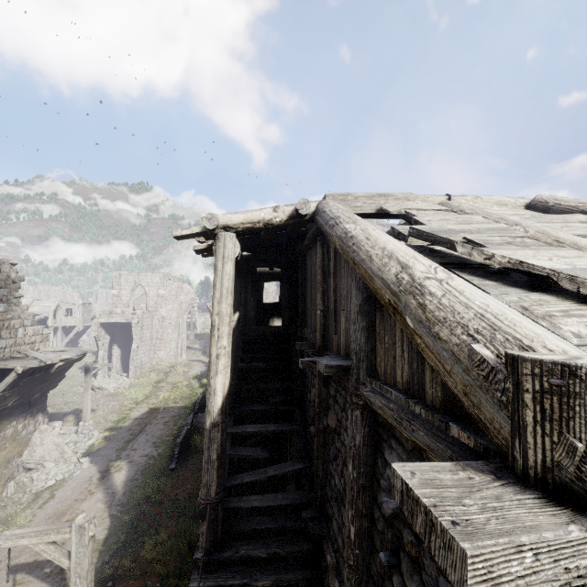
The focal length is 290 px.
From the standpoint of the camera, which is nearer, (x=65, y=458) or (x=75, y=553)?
(x=75, y=553)

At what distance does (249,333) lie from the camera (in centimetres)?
1022

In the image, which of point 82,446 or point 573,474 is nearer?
point 573,474

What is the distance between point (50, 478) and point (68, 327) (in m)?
29.4

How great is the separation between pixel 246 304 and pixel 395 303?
326 inches

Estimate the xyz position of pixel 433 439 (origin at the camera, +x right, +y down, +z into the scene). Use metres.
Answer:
(0.93, 0.97, 1.95)

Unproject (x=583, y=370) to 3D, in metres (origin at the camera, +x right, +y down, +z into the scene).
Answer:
(1.04, 0.27, 1.05)

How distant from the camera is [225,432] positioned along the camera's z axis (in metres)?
5.62

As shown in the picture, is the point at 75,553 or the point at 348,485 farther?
the point at 75,553

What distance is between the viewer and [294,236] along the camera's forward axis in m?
7.77

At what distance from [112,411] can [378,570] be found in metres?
24.7

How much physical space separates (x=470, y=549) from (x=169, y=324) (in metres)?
37.5

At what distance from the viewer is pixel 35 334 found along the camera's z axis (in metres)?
15.2

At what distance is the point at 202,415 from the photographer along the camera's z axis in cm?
2062

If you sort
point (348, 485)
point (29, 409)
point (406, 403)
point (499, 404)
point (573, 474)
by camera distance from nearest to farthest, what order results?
point (573, 474) → point (499, 404) → point (406, 403) → point (348, 485) → point (29, 409)

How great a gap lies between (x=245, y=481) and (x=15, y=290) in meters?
17.7

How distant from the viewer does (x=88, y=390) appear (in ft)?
58.4

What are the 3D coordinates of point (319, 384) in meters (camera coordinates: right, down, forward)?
(0.50, 1.76, 5.65)

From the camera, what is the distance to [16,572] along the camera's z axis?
9.50 m

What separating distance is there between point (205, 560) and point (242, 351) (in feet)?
18.5

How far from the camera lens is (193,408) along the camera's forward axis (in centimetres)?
2250

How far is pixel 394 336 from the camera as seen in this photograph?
2.84m

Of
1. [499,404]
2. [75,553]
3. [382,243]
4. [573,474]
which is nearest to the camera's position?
[573,474]
